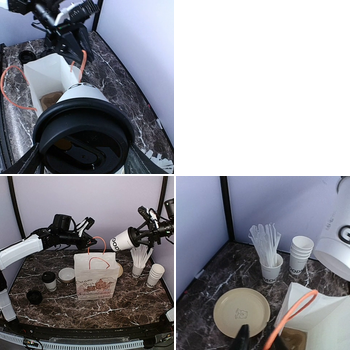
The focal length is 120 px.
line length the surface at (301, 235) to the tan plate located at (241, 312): 48.8 cm.
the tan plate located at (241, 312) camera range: 42.1 cm.
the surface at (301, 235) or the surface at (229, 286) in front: The surface at (229, 286).
